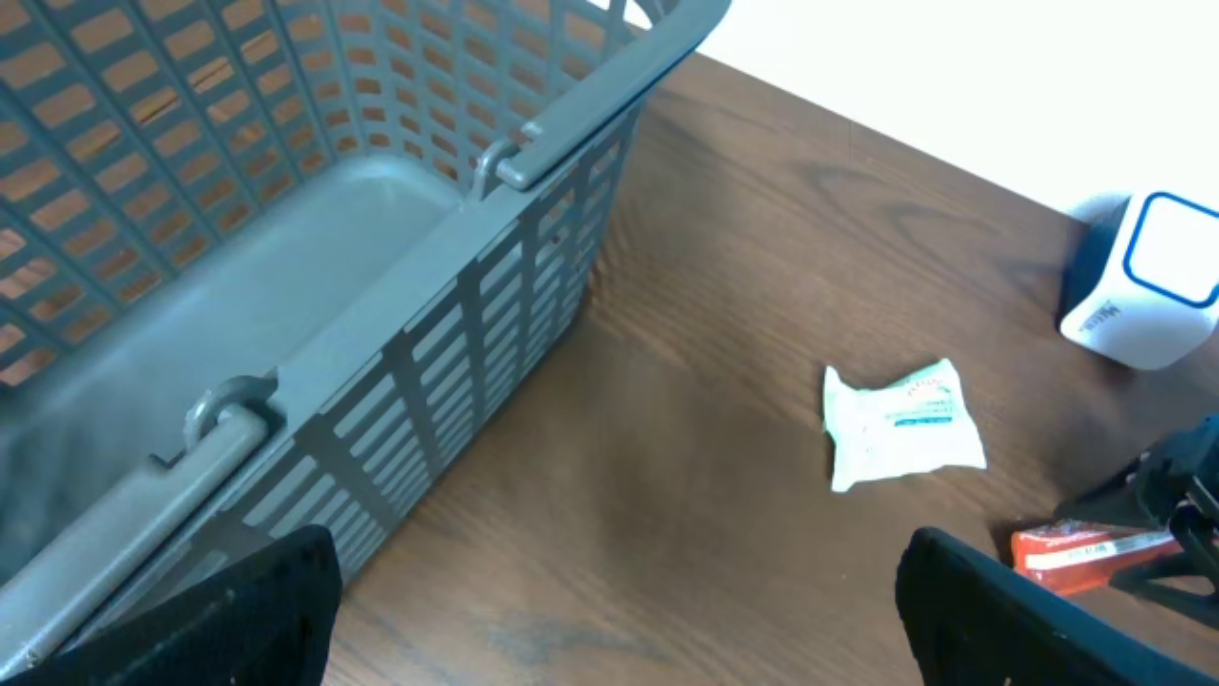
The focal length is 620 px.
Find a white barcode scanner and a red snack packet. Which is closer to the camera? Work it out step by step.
White barcode scanner: pixel (1139, 288), depth ≈ 46.9 cm
Red snack packet: pixel (1069, 553), depth ≈ 39.9 cm
Comparison: 39.9 < 46.9
Closer: red snack packet
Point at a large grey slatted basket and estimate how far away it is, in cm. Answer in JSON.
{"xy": [166, 92], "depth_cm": 35.9}
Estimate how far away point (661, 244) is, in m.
0.526
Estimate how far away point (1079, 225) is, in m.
0.590
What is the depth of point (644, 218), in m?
0.538
